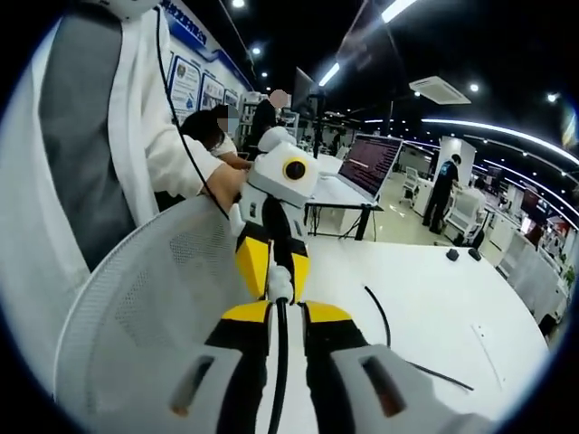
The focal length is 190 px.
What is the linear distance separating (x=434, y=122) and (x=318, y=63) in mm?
3689

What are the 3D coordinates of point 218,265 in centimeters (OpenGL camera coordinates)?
(-11.3, -7.6, -28.5)

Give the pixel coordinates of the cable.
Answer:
[281,361]

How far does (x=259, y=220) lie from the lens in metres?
0.179

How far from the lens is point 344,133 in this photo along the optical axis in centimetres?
423.1

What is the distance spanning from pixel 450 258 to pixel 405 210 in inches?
137.33

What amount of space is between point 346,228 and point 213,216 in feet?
6.481

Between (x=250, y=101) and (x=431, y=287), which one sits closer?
(x=431, y=287)

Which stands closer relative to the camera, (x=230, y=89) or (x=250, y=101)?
(x=230, y=89)

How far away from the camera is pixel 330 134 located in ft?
14.771

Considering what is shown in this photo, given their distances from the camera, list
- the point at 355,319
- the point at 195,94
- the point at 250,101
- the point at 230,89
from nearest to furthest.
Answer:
1. the point at 355,319
2. the point at 195,94
3. the point at 230,89
4. the point at 250,101

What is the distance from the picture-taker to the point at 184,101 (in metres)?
1.634

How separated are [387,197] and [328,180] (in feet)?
13.241

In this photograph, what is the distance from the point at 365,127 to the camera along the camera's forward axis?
4258mm

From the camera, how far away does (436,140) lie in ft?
13.858

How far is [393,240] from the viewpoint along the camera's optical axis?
2.291m

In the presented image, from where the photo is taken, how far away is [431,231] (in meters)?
2.685

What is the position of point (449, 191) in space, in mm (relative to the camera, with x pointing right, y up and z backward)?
(2725, 458, -2393)
